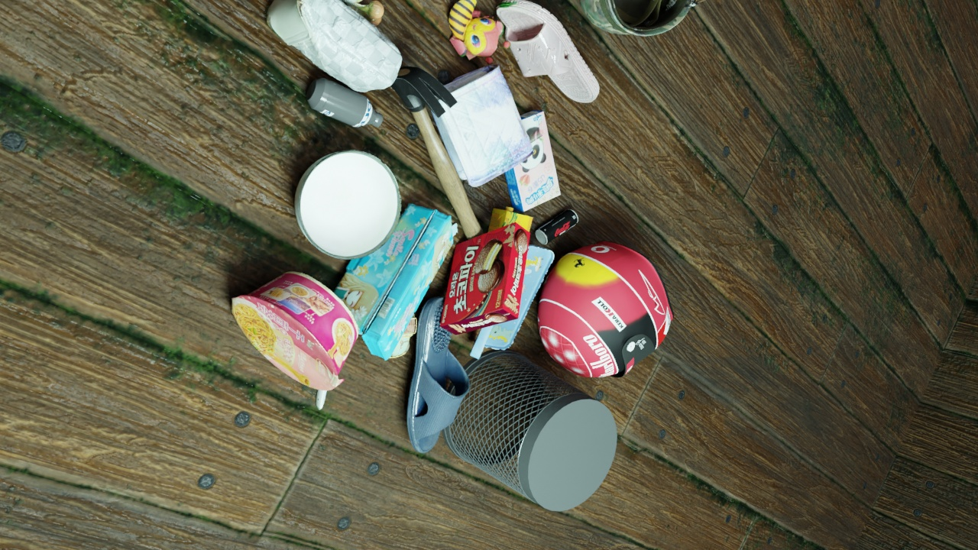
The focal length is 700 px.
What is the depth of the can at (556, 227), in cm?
127.0
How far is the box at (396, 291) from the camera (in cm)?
106.1
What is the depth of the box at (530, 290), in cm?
119.3
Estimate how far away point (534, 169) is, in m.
1.187
